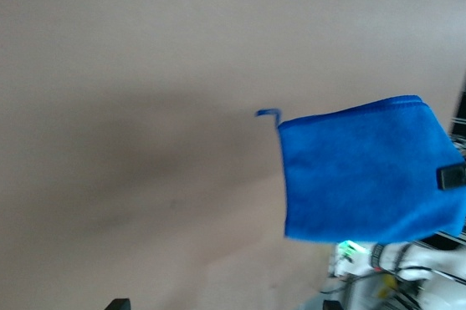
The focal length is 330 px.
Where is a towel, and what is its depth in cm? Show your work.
Position in the image: (366, 172)
Endpoints: (284, 177), (445, 165)
Size in the image = √((445 - 284)² + (177 - 165)²) = 161 px
Physical size ≈ 20.2 cm
Distance from the camera = focal length × physical size / size in the image = 330 × 20.2 / 161 = 41.4 cm
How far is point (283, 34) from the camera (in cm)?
66.0
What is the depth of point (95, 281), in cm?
56.9
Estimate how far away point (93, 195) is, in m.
0.519
